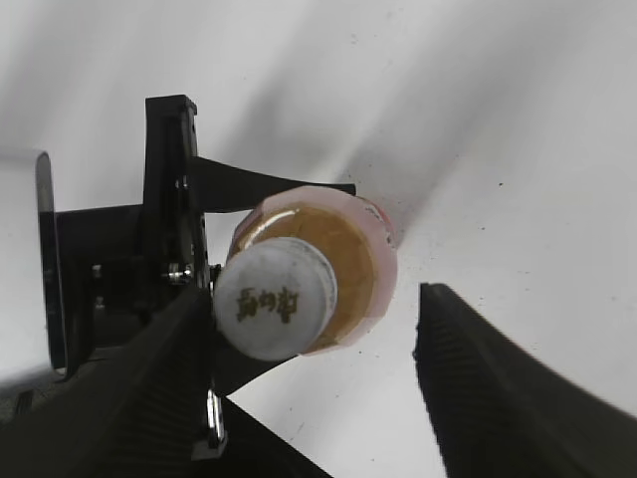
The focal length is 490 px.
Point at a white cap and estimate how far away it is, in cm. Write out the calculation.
Position in the image: (275, 289)
Edges: (239, 349), (311, 245)
Span in pixels = sqrt((311 - 239)^2 + (349 - 245)^2) = 126 px
Real span ≈ 3.2 cm
Distance from the camera = focal length * real span / span in pixels = 490 * 3.2 / 126 = 12.4 cm
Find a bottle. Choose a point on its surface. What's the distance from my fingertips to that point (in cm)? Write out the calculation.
Where the fingertips would meet: pixel (316, 323), depth ≈ 12.1 cm
Bottle: pixel (306, 283), depth ≈ 11.7 cm
Forward = object depth - fingertip depth = 11.7 - 12.1 = -0.4 cm
Right of the fingertips ≈ -0.2 cm
Down from the fingertips ≈ -1.0 cm
Distance = sqrt(forward^2 + right^2 + down^2) = sqrt((-0.4)^2 + (-0.2)^2 + (-1.0)^2) = 1.1 cm
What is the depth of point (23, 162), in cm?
13.9
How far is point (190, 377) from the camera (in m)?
0.100
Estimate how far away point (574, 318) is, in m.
0.310
